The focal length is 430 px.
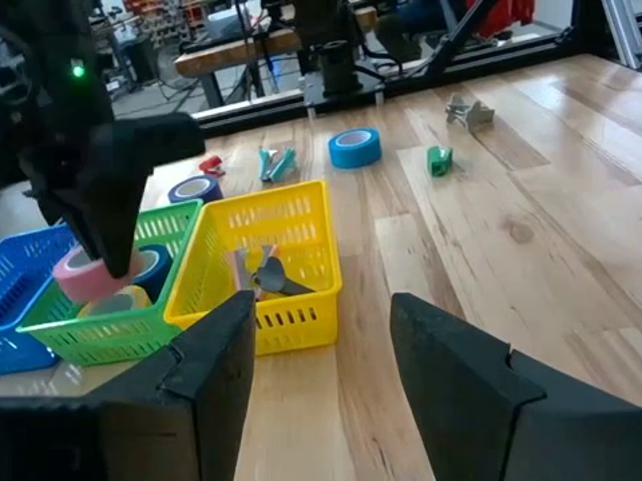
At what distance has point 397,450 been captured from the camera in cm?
23.0

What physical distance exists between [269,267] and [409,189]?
20.4 centimetres

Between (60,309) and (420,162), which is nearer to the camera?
(60,309)

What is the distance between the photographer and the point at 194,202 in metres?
0.401

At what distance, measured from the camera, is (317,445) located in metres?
0.240

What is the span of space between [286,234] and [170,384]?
33.3 cm

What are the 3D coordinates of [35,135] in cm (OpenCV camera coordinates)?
(-16.9, -6.2, 24.2)

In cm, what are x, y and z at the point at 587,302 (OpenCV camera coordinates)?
(17.0, 4.0, 28.9)

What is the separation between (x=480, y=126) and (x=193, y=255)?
39.4 cm

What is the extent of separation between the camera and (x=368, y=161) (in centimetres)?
52.2

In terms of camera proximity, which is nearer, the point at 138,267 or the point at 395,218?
the point at 138,267

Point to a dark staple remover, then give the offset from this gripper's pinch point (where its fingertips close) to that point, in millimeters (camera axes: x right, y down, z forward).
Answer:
[268, 275], offset (-39, 5, 197)

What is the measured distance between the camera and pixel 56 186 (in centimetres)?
25.7

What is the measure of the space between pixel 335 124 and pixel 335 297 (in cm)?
44.6

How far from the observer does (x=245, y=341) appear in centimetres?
8.8

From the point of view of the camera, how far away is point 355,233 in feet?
1.338

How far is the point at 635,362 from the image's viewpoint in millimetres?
248

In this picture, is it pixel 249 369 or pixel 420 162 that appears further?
pixel 420 162
